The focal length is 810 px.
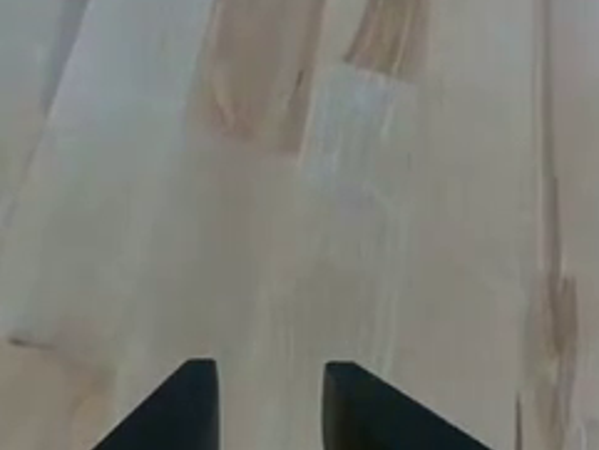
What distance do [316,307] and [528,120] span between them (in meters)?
0.13

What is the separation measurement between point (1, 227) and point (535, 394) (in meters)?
0.18

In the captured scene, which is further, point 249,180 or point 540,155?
point 540,155

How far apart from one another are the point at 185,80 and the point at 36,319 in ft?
0.34

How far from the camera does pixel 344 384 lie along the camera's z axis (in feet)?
0.32

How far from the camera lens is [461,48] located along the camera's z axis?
1.120 feet

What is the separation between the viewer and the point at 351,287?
27.4cm

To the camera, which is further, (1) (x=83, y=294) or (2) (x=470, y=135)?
(2) (x=470, y=135)

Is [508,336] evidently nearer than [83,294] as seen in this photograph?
No

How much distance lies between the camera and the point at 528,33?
0.36 metres

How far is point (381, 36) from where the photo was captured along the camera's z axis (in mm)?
330

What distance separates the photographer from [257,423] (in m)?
0.24

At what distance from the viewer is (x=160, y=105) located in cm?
28.0

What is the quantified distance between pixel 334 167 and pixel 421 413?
0.684 ft

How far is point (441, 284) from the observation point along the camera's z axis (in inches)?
11.28

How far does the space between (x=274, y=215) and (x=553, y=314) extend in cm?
10.6

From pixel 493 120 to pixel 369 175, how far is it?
0.06 m

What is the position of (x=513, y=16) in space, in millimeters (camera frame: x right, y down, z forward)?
(89, -88, 360)

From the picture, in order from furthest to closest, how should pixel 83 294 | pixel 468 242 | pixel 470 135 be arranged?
pixel 470 135 > pixel 468 242 > pixel 83 294

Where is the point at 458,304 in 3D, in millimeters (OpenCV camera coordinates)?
(54, 28, 285)

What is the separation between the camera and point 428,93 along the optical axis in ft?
1.06

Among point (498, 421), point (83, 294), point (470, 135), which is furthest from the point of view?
point (470, 135)

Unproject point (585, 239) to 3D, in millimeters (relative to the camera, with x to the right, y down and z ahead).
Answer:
(106, 6, 317)
